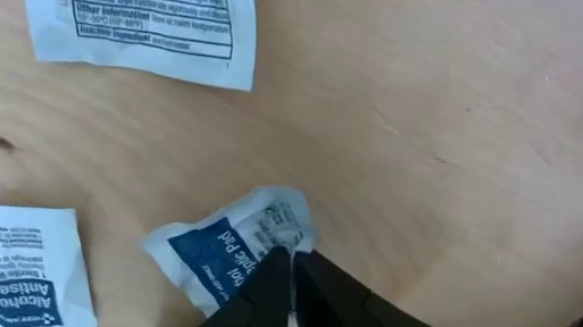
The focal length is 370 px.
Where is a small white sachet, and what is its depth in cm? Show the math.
Location: (209, 252)
Edges: (171, 280), (303, 195)
Span in pixels = sqrt((303 - 171)^2 + (280 - 195)^2) = 157 px
Physical span: about 4.6 cm
Depth = focal length * physical span / span in pixels = 370 * 4.6 / 157 = 10.8 cm
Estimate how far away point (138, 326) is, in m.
0.119
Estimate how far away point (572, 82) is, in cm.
9.4
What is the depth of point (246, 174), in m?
0.098
